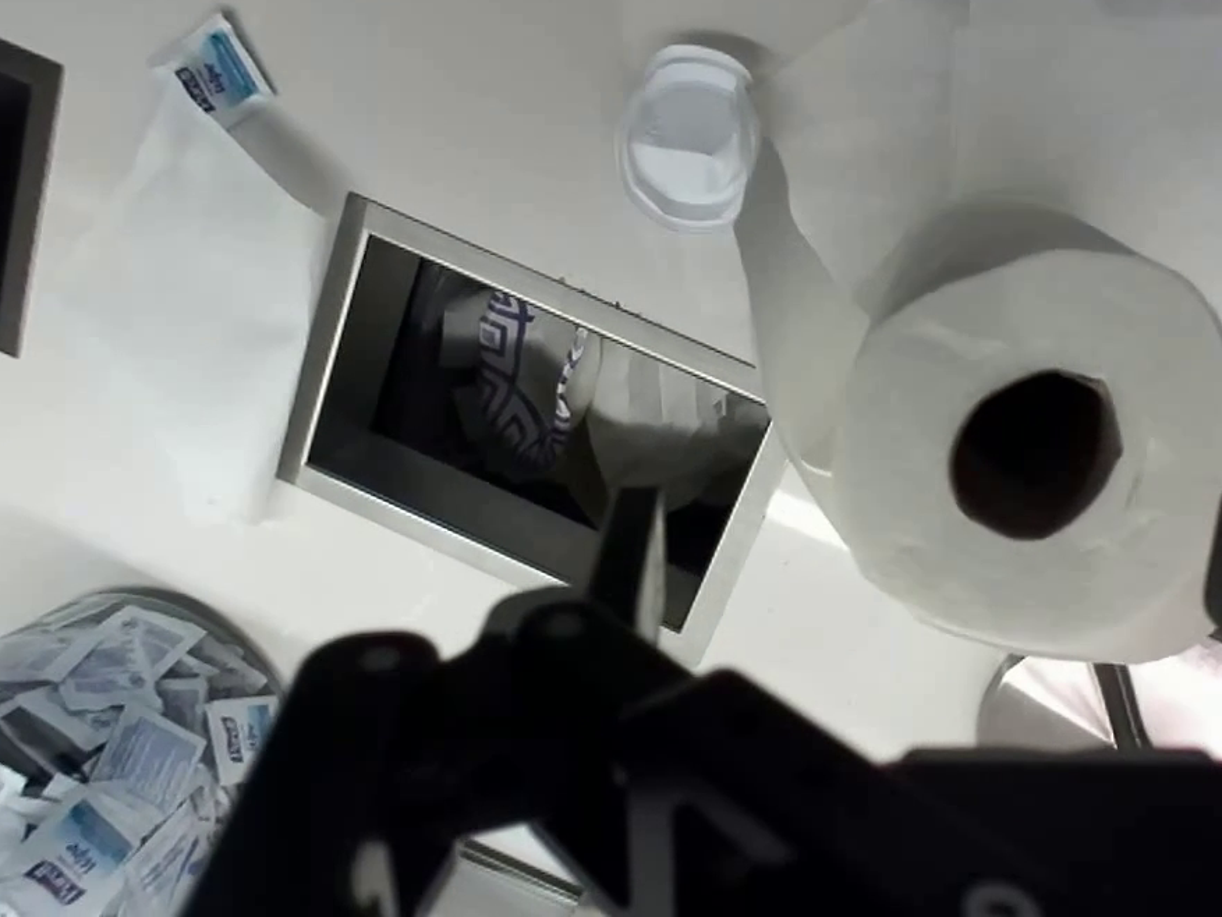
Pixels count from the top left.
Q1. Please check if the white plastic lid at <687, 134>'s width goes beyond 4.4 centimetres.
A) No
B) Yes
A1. B

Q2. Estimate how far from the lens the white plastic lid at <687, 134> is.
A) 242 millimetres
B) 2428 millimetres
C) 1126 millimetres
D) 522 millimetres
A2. D

